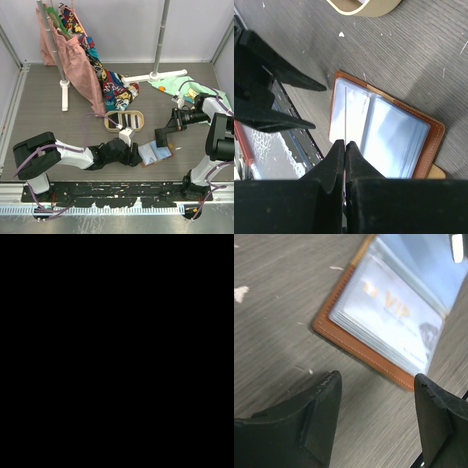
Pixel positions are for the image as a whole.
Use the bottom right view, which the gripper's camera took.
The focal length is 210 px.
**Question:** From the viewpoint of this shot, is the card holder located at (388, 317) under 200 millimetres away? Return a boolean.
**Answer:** True

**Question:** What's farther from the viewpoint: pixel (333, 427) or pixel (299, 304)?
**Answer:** Pixel (299, 304).

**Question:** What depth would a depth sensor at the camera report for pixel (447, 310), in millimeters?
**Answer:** 188 millimetres.

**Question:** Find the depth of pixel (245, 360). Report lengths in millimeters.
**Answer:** 135 millimetres.

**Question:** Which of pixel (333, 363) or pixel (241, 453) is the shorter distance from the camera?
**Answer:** Pixel (241, 453).

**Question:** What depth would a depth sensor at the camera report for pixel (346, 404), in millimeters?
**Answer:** 161 millimetres.

